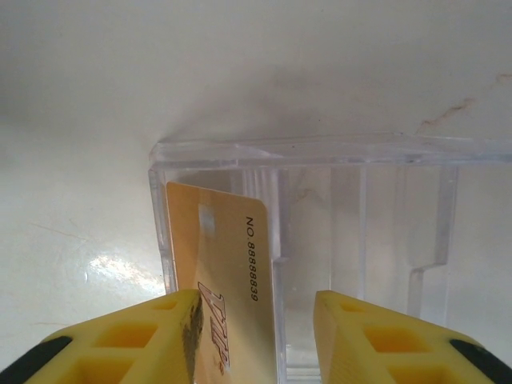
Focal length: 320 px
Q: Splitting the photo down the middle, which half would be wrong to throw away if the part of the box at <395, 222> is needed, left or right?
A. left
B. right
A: B.
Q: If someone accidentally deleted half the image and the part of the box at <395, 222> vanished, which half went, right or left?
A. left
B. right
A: B.
